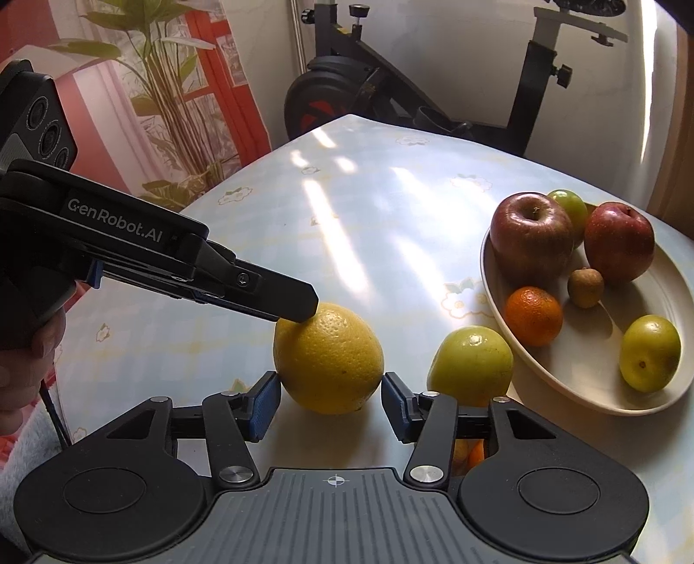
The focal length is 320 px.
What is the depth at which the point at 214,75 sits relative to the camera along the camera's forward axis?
60.7 cm

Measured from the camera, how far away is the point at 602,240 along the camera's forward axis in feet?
0.543

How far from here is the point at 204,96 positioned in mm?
620

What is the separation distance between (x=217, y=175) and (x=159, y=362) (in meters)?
0.662

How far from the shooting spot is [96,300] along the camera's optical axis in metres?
0.320

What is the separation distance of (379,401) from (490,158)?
346 millimetres

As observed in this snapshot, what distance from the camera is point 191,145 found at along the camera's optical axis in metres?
0.663

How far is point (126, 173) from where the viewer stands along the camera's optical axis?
575 mm

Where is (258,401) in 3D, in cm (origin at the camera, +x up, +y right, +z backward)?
(-3.2, -2.5, -10.1)

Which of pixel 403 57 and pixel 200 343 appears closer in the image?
pixel 200 343

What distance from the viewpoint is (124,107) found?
1.617 feet

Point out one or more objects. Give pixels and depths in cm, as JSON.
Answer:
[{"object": "big lemon", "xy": [328, 358], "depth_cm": 12.7}, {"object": "green apple", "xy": [471, 365], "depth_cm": 14.1}, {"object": "small brown fruit", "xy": [586, 287], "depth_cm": 17.0}, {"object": "bowl", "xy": [495, 278], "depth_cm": 20.0}]

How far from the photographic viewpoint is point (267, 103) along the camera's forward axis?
3.503 ft

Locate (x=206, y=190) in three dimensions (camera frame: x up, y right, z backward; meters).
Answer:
(0.289, -0.325, -0.749)

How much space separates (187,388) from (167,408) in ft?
0.502

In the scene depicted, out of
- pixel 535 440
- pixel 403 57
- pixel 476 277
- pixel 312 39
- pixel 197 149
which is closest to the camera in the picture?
pixel 535 440

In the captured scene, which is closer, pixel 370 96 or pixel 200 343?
pixel 200 343

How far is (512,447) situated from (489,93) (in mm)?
1113
